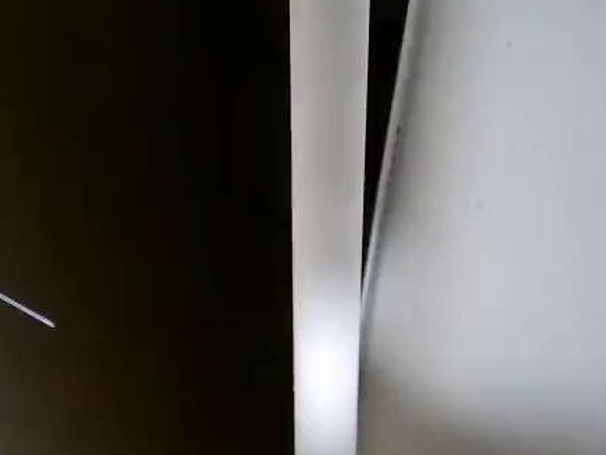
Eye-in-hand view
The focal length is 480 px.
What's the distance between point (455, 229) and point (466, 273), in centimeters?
Approx. 0.6 cm
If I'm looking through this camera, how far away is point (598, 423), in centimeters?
Approx. 6.6 cm
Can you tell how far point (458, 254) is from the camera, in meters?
Approx. 0.070 m
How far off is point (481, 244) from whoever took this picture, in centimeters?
Approx. 6.9 cm
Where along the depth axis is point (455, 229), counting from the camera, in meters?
Approx. 0.070 m
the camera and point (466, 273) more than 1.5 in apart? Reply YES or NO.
YES
